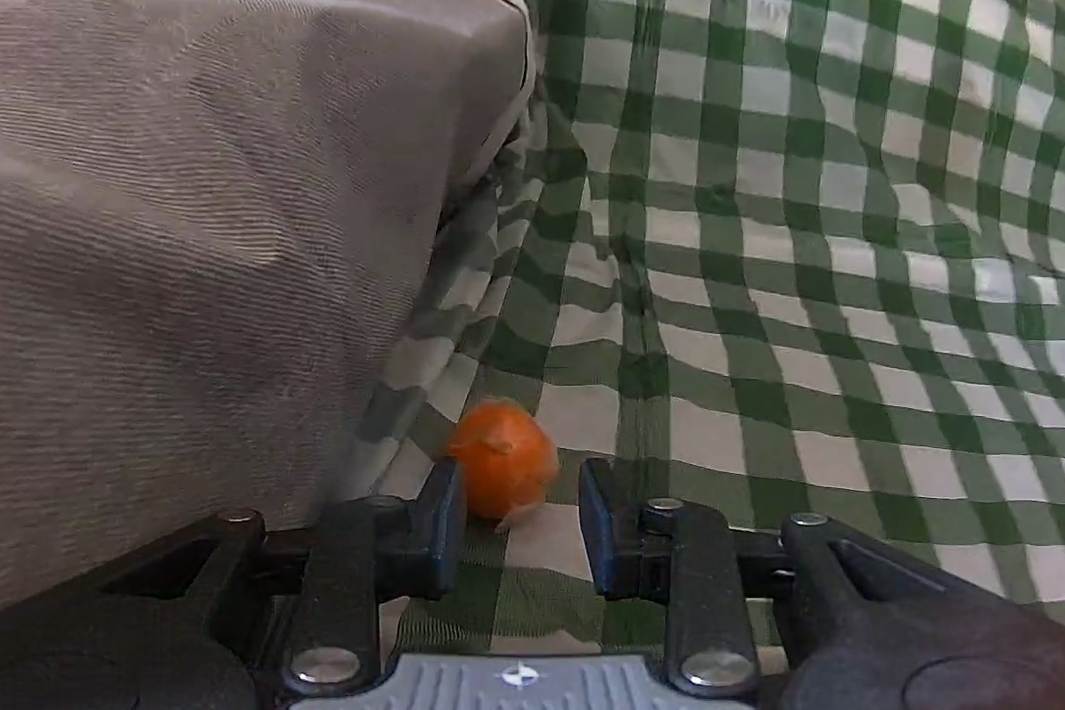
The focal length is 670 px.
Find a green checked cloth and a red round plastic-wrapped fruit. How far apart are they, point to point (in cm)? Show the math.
Green checked cloth: pixel (872, 191), depth ≈ 40.4 cm
Red round plastic-wrapped fruit: pixel (506, 456), depth ≈ 20.0 cm
Difference in the image plane ≈ 27.4 cm
Depth difference = 40.4 - 20.0 = 20.4 cm
Straight-line distance = √(difference in the image plane² + depth difference²) = √(27.4² + 20.4²) = 34.2 cm
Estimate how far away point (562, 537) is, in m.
0.211
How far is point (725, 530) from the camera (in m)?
0.092
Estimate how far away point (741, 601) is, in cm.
7.2
